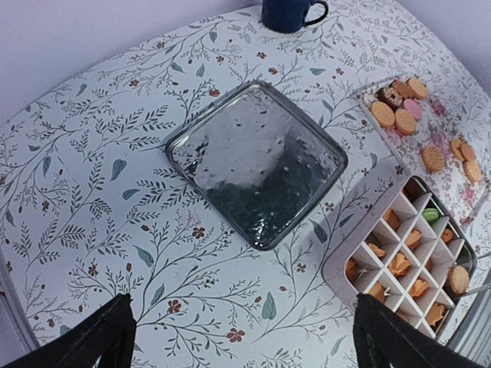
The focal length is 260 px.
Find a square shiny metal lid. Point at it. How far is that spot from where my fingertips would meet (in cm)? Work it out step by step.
Where the fingertips would meet: at (244, 312), depth: about 9.4 cm
Square shiny metal lid: at (261, 161), depth: about 33.2 cm
Forward = object depth - fingertip depth = 33.2 - 9.4 = 23.8 cm
Right of the fingertips: about 2.3 cm
Down from the fingertips: about -7.6 cm
Straight-line distance = sqrt(forward^2 + right^2 + down^2) = sqrt(23.8^2 + 2.3^2 + (-7.6)^2) = 25.1 cm
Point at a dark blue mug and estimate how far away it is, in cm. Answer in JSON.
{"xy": [284, 15], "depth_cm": 39.4}
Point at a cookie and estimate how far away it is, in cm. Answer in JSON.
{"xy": [382, 113], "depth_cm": 37.6}
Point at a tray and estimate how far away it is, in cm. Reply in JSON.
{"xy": [406, 208], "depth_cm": 28.9}
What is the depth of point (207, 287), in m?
0.274
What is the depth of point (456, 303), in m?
0.240
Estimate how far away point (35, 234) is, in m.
0.264
